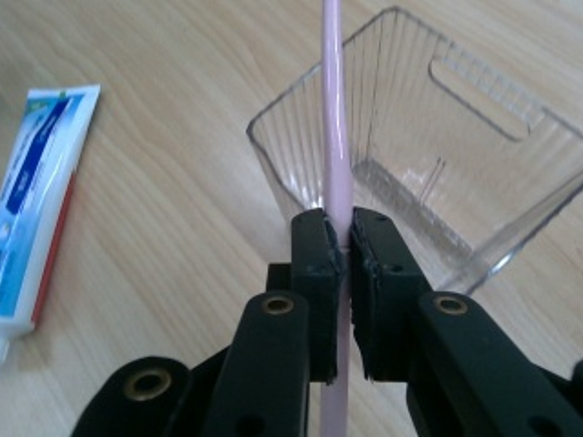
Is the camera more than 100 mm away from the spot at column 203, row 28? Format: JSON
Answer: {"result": true}
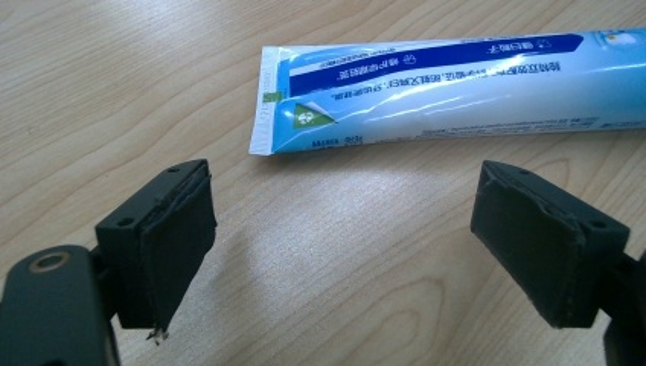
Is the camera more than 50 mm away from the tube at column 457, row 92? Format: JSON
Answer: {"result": true}
